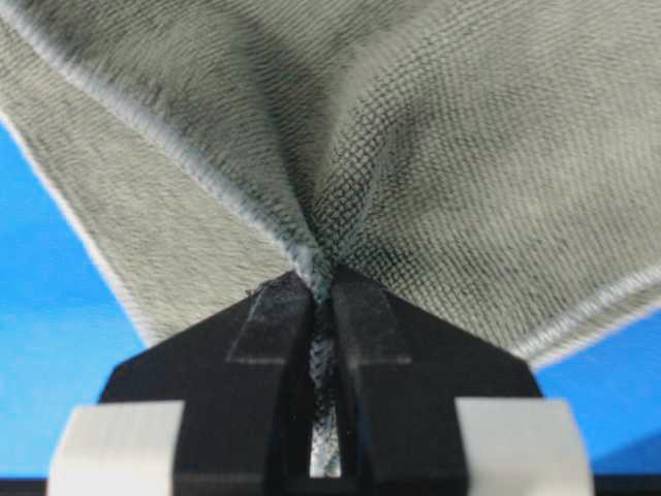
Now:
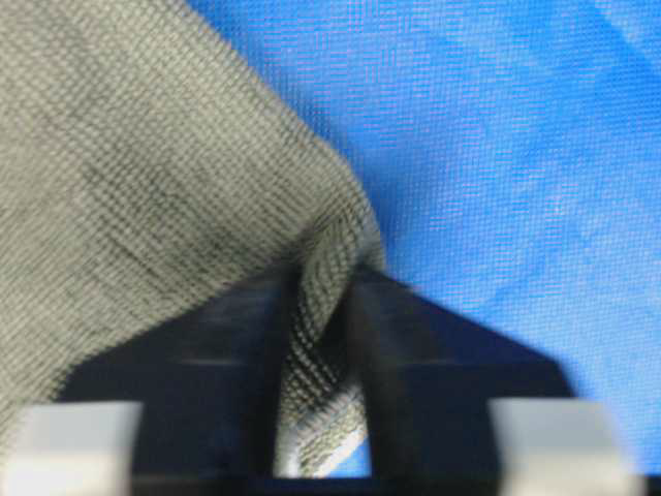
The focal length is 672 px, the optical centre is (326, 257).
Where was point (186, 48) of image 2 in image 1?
out of view
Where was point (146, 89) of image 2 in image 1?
out of view
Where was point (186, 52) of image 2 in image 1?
out of view
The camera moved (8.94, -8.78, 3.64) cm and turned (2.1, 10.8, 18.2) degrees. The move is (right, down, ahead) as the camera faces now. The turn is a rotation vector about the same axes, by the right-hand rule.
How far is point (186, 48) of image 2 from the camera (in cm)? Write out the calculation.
Same point in image 1: out of view, so can't triangulate
Depth ≈ 16.6 cm
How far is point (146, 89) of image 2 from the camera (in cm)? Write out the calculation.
Same point in image 1: out of view, so can't triangulate
Depth ≈ 16.6 cm
